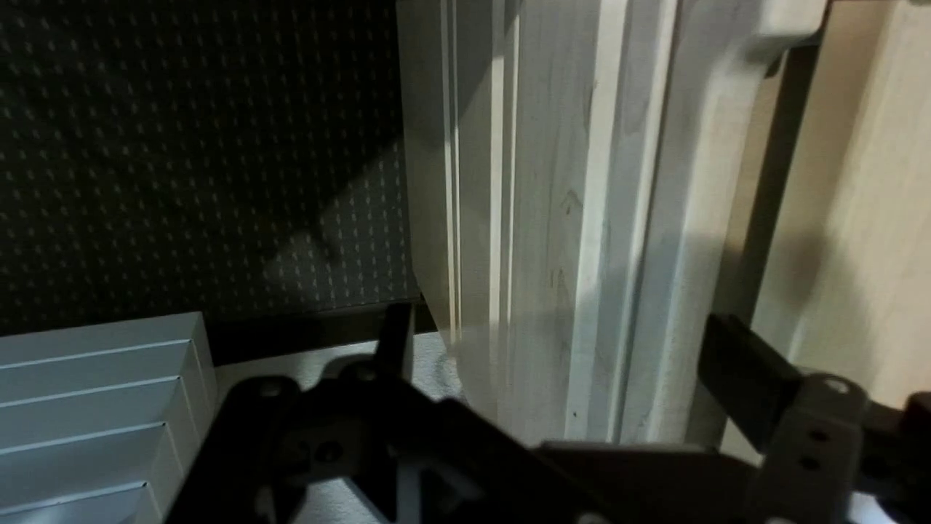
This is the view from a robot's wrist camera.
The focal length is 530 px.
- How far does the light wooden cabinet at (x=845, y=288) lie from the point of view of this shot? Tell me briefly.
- Approximately 15.9 centimeters.
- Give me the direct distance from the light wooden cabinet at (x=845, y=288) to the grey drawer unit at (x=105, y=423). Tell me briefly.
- Close to 60.3 centimeters.
